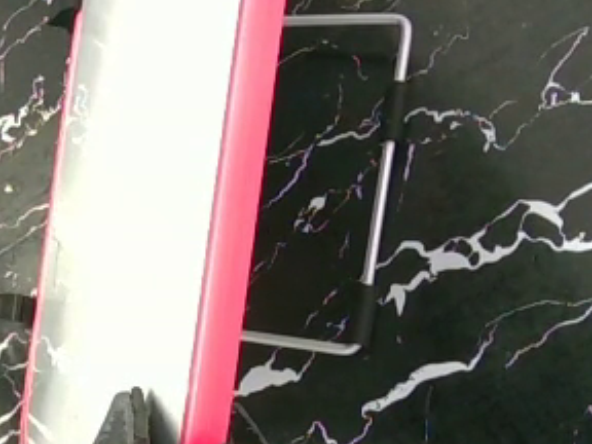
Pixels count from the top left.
1. Not the pixel distance, the real one: how far is point (216, 192) from point (391, 42)? Answer in m.
About 0.292 m, straight-line.
2. Please estimate how far point (510, 432) lies from point (543, 183). Answer in m.
Approximately 0.108 m.
3. Need the farther of point (216, 192) and point (272, 397) from the camera.
That's point (272, 397).
4. Along the viewing direction, how far away is point (521, 120)? Answer in m.
It's roughly 0.375 m from the lens.
